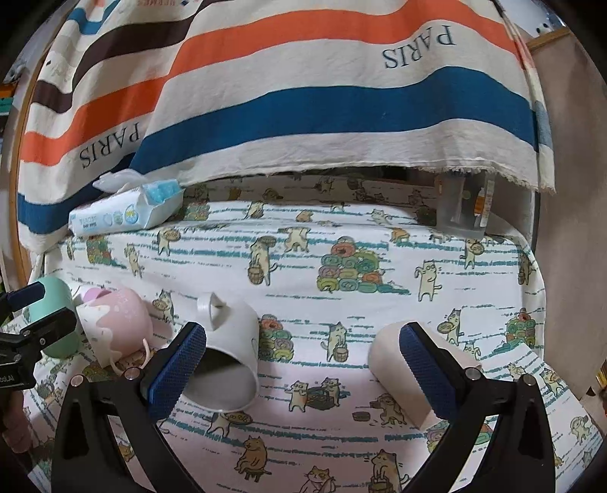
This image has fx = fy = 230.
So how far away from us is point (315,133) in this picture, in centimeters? ~26.1 centimeters
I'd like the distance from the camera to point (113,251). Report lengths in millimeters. ~275 millimeters
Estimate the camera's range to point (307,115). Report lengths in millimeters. ~253 millimeters
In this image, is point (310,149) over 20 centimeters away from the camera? Yep
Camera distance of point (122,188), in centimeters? ~28.1 centimeters
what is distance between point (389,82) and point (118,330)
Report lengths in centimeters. ~45.5 centimeters
